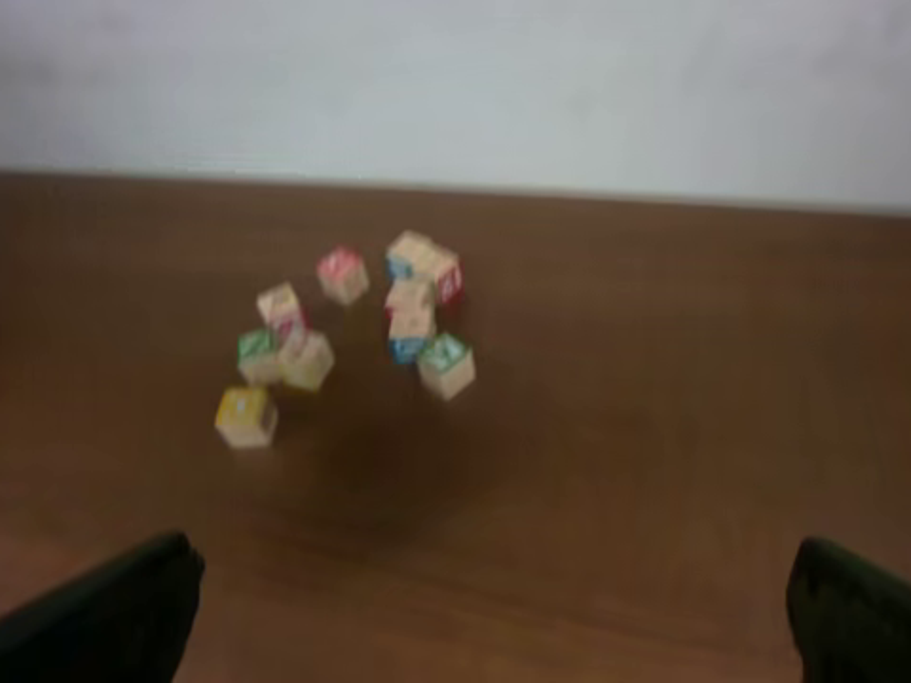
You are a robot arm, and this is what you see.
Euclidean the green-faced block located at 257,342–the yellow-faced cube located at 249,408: 7 cm.
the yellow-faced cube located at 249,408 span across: 4 cm.
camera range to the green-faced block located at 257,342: 48 cm.
